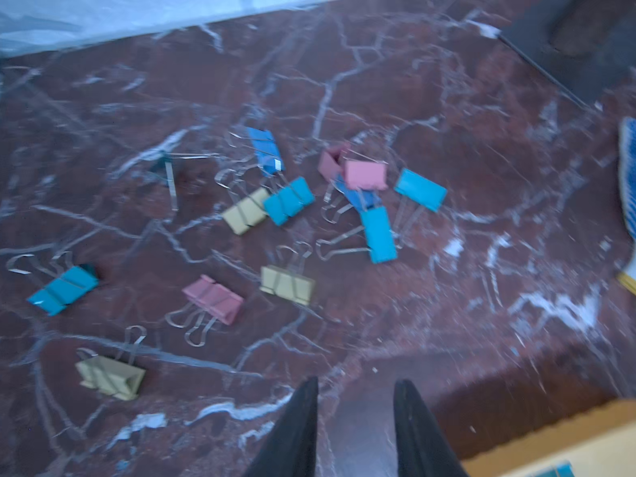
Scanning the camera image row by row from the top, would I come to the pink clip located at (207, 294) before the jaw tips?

yes

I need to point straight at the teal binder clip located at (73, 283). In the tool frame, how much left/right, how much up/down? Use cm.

28.9 to the left, then 7.4 down

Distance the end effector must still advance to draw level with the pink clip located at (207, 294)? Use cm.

15.5

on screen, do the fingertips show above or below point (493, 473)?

above

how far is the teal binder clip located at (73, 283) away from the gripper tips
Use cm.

34.2

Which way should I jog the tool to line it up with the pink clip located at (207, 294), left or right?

left

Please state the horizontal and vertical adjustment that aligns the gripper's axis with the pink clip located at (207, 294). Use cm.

14.6 to the left, then 7.9 down

